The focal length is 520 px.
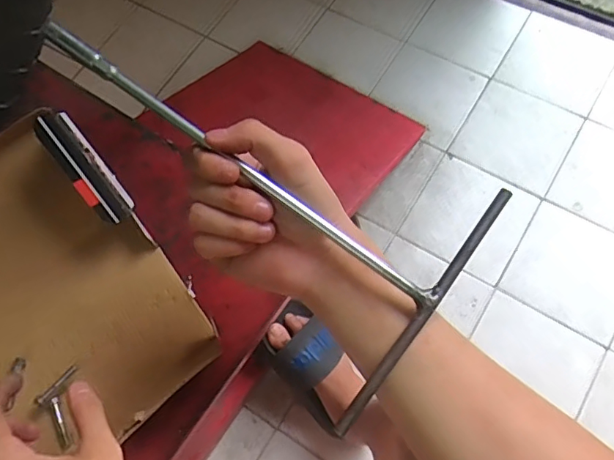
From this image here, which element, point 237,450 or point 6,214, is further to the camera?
point 237,450

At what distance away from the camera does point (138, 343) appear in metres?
0.442

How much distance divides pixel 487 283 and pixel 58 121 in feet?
2.370

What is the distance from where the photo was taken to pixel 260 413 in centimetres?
84.8

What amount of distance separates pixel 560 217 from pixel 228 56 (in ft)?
2.330

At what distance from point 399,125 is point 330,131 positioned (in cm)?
15.8

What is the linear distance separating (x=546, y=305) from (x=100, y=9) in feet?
3.507

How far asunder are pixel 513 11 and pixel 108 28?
2.767ft

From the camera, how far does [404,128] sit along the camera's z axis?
983mm

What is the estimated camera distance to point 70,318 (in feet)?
1.492

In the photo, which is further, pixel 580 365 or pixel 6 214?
pixel 580 365

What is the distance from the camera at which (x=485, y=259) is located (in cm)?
90.1

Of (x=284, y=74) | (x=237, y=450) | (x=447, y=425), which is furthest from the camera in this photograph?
(x=284, y=74)

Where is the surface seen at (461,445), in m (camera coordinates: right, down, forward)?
(0.085, 0.119, 0.284)

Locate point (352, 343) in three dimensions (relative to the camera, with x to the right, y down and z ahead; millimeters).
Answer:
(27, 68, 308)

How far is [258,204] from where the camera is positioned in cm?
30.2

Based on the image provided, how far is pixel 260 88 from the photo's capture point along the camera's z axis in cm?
96.4

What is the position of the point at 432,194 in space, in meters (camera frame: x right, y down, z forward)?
(0.235, -0.067, 0.966)

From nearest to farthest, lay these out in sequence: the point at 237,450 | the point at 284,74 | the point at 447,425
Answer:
the point at 447,425 → the point at 237,450 → the point at 284,74

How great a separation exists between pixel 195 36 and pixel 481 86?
0.600 m

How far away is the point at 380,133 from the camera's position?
0.954 metres

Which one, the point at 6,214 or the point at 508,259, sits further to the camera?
the point at 508,259

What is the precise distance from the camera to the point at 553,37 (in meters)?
1.025
